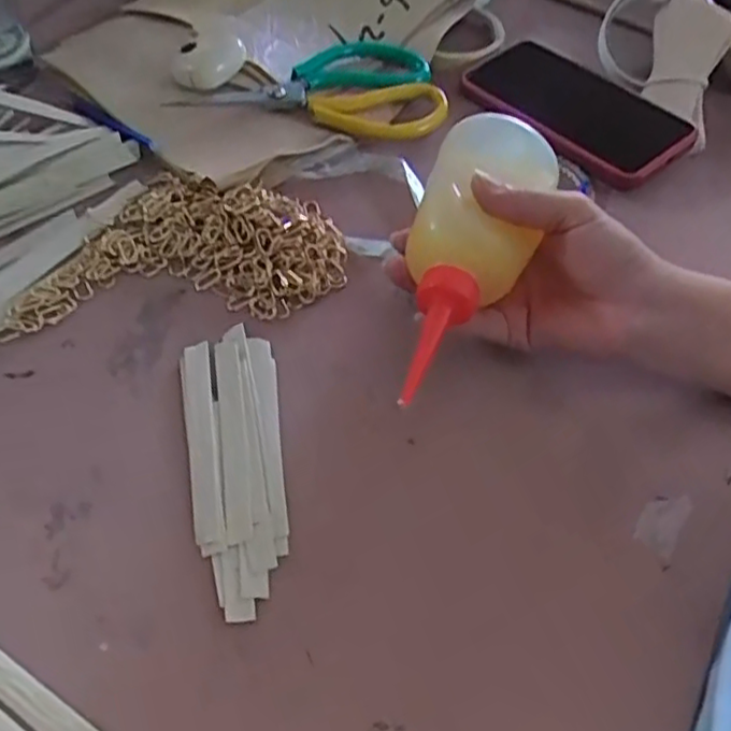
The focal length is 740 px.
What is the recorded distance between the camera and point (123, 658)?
12.35 inches

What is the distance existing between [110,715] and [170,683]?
1.00 inches

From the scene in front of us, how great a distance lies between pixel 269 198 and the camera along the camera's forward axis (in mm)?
458

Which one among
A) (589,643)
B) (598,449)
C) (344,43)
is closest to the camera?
(589,643)

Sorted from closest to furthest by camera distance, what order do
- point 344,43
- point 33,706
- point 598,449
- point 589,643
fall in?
1. point 33,706
2. point 589,643
3. point 598,449
4. point 344,43

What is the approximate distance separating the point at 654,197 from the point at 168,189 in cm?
31.9

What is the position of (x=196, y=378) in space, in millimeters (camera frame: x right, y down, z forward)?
(-90, 7, 394)

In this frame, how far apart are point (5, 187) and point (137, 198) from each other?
77mm

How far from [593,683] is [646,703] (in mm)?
22

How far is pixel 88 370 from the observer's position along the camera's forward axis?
399mm

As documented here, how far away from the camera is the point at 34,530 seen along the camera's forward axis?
1.128 feet

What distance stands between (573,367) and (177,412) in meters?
0.214

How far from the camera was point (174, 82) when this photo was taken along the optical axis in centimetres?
51.6

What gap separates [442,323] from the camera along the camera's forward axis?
1.182 ft

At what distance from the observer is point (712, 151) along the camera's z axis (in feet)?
1.722

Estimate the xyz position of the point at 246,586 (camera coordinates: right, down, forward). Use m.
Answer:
(-0.053, 0.099, 0.333)

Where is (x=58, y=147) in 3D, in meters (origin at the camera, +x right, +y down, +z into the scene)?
(-0.196, -0.139, 0.475)

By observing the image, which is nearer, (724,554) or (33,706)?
(33,706)

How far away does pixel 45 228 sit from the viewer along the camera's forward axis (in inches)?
17.76

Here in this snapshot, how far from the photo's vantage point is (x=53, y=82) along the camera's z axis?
1.784ft

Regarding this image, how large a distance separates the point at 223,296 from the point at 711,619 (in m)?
0.302

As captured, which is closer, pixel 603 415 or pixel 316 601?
pixel 316 601

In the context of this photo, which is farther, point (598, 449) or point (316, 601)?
point (598, 449)
